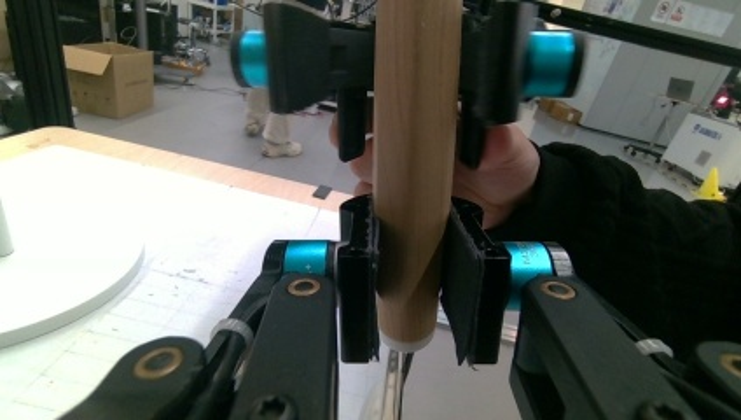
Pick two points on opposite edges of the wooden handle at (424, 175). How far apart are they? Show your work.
Real span ~ 1.8 cm
Edge pixels: (375, 174), (452, 176)
Span in the image = sqrt((452 - 375)**2 + (176 - 174)**2) = 77 px
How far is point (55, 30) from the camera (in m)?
1.103
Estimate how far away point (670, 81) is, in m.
3.929
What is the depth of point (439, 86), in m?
0.084
